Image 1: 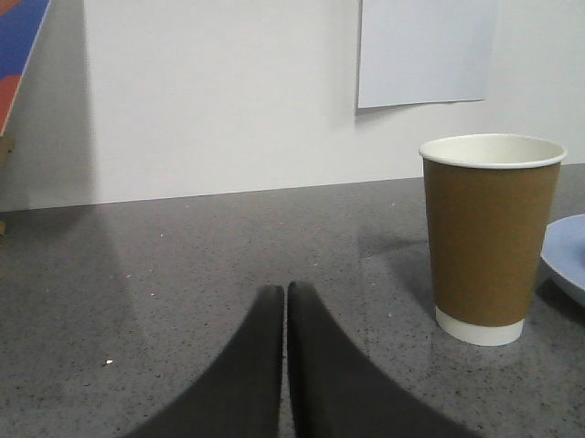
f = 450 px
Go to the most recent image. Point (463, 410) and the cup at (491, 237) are 0.102 metres apart.
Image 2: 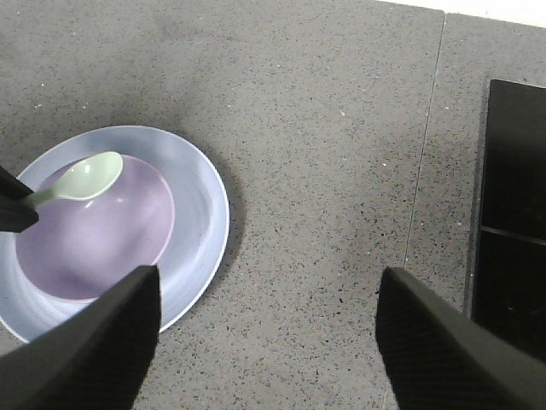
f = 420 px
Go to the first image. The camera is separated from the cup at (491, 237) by 0.283 metres.
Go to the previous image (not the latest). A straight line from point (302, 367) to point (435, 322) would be 0.276 metres long.
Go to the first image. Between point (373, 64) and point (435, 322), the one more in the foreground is point (435, 322).
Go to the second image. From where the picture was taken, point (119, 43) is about 0.548 metres away.
